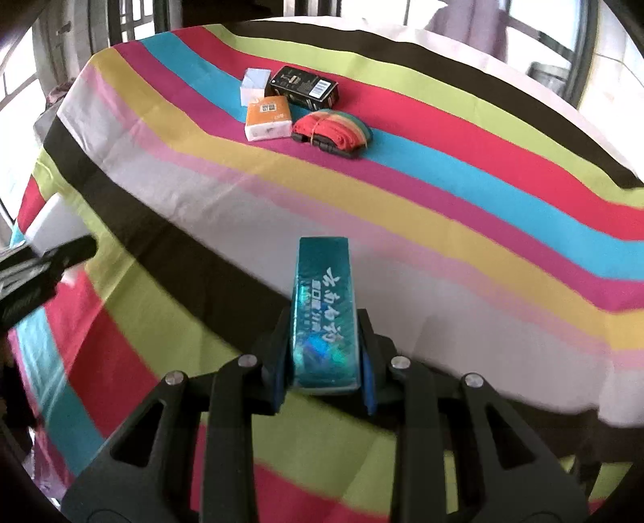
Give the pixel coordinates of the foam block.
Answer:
(54, 225)

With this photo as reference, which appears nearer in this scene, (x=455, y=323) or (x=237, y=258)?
(x=455, y=323)

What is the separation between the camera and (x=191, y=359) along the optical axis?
0.120 meters

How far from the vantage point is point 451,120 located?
0.854 ft

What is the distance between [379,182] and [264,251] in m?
0.132

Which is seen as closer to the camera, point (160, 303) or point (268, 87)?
point (160, 303)

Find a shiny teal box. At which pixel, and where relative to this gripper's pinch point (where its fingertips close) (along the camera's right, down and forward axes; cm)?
(323, 313), offset (-0.2, -1.1, -2.9)

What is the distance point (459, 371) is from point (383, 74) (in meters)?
0.349

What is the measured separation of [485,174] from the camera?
0.261 metres

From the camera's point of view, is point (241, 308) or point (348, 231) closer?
point (241, 308)

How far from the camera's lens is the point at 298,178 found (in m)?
0.225

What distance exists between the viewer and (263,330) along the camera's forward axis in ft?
0.449

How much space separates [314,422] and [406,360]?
0.218ft

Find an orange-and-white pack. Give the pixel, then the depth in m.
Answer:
(268, 118), 0.261 m

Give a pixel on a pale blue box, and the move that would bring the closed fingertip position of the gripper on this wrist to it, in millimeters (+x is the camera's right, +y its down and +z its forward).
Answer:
(254, 84), offset (-97, -265, 142)

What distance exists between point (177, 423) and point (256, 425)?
0.071 m

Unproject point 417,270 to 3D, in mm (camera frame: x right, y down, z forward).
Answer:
(66, 13, 169)

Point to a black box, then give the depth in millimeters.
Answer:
(304, 85), 272 millimeters

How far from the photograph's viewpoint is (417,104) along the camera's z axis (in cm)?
27.0

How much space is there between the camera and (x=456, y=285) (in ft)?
0.533

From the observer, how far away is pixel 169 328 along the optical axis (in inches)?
5.12

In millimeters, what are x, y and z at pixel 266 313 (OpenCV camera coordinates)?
(-35, 37, 144)
